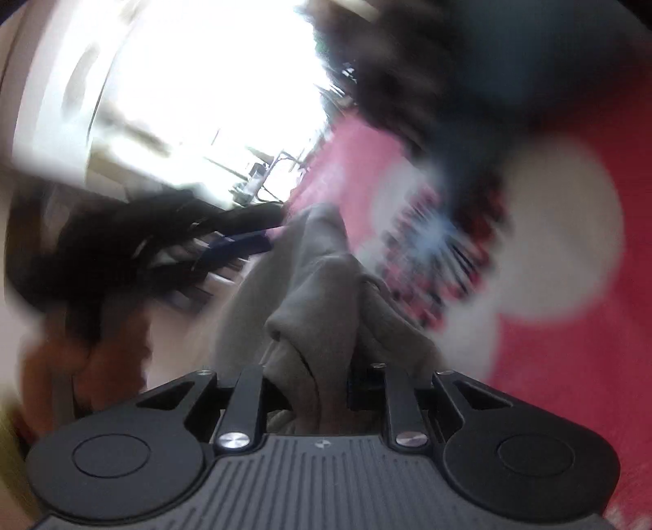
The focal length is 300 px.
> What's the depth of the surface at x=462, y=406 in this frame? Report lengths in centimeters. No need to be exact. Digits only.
7
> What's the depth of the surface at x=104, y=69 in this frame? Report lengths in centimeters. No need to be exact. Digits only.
186
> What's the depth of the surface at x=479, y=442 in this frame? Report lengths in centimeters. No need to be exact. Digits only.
5
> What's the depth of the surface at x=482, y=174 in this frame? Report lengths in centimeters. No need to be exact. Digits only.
16
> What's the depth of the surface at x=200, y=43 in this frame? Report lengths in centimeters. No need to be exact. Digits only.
208
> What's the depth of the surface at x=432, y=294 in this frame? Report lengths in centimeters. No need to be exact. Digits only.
17
